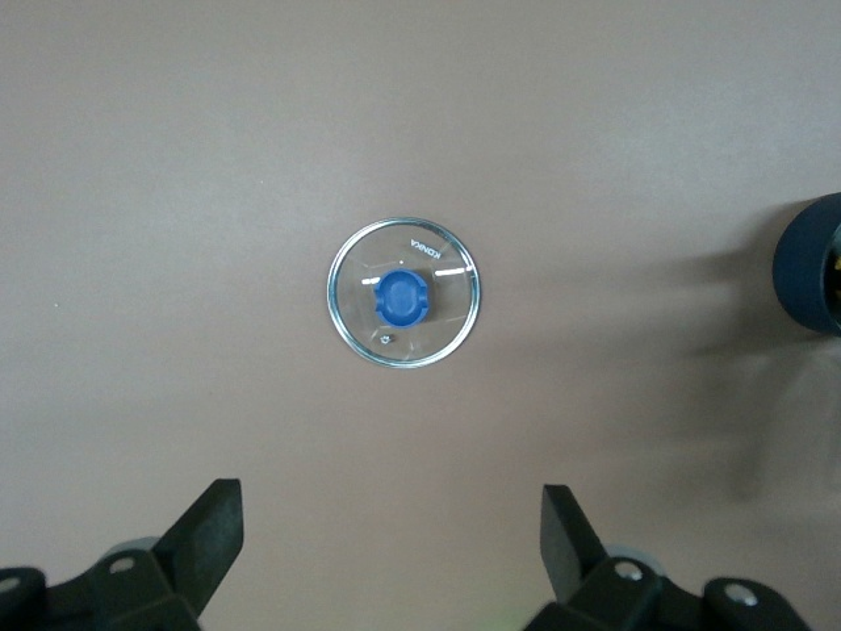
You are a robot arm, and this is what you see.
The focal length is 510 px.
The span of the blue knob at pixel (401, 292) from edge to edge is 0.05 m.
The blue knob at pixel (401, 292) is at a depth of 0.53 m.
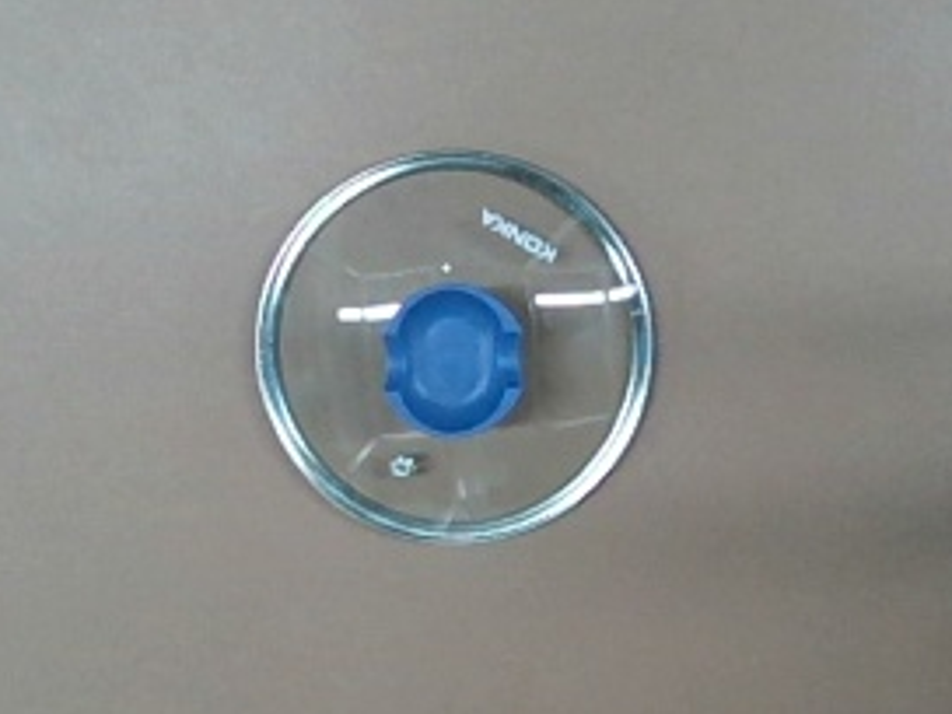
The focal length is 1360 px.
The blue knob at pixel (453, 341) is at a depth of 0.54 m.
